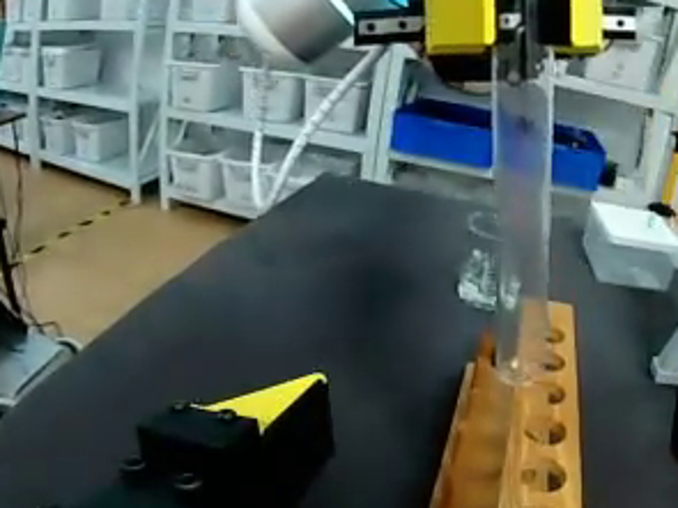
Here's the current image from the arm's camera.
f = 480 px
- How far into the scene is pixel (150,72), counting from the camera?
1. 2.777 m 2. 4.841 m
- 1. 2.777 m
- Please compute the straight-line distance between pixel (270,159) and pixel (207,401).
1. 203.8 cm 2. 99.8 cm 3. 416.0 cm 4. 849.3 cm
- 1. 203.8 cm
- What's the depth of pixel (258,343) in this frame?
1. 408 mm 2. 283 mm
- 1. 408 mm
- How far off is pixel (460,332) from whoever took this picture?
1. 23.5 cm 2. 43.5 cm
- 2. 43.5 cm
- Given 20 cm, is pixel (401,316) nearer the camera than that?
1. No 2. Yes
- 1. No
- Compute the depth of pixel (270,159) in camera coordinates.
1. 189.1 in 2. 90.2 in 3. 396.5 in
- 2. 90.2 in
